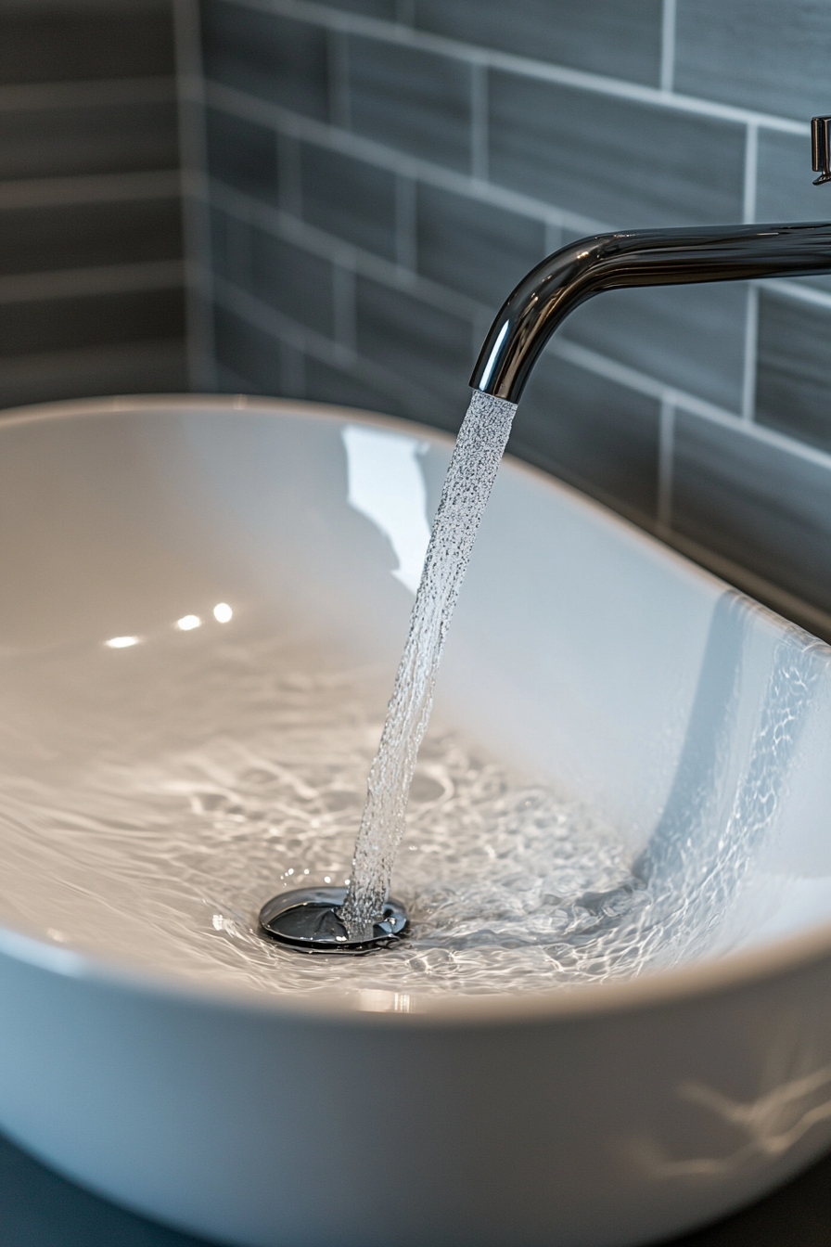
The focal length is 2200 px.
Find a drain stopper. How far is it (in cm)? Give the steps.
Position in the image: (326, 923)
Opposite edges: (260, 916), (402, 931)
Size in pixels = √((402 - 260)² + (931 - 916)²) = 143 px
Real size ≈ 6.6 cm
Distance from the camera = focal length · real size / size in pixels = 2200 · 6.6 / 143 = 101.5 cm
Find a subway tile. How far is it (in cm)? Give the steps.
Position in the image: (614, 156)
Opposite edges: (492, 126), (741, 186)
Size in pixels = √((741 - 492)² + (186 - 126)²) = 256 px
Real size ≈ 14.4 cm
Distance from the camera = focal length · real size / size in pixels = 2200 · 14.4 / 256 = 123.8 cm
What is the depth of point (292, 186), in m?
1.635
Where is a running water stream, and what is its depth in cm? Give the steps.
Position in the image: (423, 656)
Opposite edges: (351, 937), (490, 398)
Size in pixels = √((490 - 351)² + (937 - 398)²) = 557 px
Real size ≈ 26.0 cm
Distance from the camera = focal length · real size / size in pixels = 2200 · 26.0 / 557 = 102.7 cm
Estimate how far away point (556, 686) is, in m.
1.116
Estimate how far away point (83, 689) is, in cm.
119.9
